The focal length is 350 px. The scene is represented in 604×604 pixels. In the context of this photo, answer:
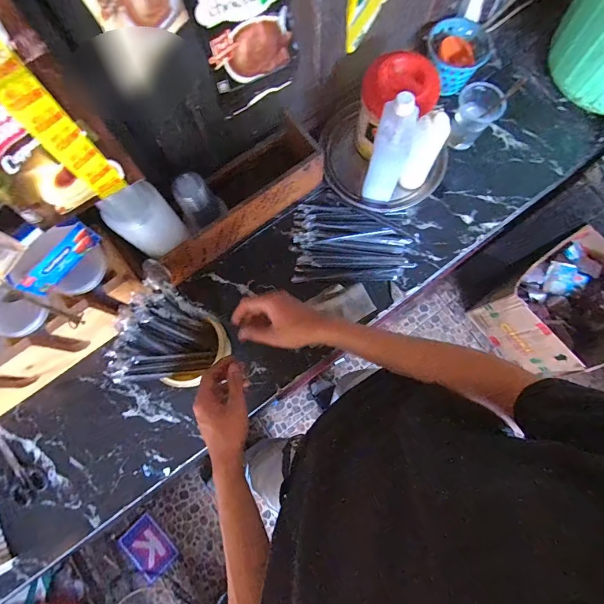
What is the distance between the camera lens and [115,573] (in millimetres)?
1227

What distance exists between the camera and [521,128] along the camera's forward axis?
812mm

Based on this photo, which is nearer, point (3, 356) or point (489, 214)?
point (3, 356)

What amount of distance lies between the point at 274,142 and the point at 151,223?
0.314m

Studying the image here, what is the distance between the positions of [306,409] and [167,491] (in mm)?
585

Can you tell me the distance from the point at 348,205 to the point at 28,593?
4.613 feet

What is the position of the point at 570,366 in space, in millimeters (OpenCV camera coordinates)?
(832, 201, 1090)

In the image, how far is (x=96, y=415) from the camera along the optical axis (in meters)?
0.688

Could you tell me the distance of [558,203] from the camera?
997mm

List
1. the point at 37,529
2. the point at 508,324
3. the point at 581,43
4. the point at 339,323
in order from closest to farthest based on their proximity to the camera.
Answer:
the point at 339,323 → the point at 37,529 → the point at 581,43 → the point at 508,324

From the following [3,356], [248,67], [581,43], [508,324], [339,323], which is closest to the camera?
[248,67]

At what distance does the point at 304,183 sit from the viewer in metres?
0.730

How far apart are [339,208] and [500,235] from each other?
0.754m

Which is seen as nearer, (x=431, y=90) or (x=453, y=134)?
(x=431, y=90)

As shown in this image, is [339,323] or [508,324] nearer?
[339,323]

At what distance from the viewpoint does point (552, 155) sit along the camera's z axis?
805 millimetres

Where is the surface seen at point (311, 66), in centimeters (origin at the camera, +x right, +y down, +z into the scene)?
(1.8, -44.3, 66.1)

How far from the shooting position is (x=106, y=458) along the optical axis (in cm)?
67.1

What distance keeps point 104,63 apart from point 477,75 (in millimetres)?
898

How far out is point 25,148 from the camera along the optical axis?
245 mm

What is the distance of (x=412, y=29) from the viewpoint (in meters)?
0.766

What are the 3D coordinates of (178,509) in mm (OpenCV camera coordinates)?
(-448, 752, 1279)

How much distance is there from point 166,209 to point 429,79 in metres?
0.541
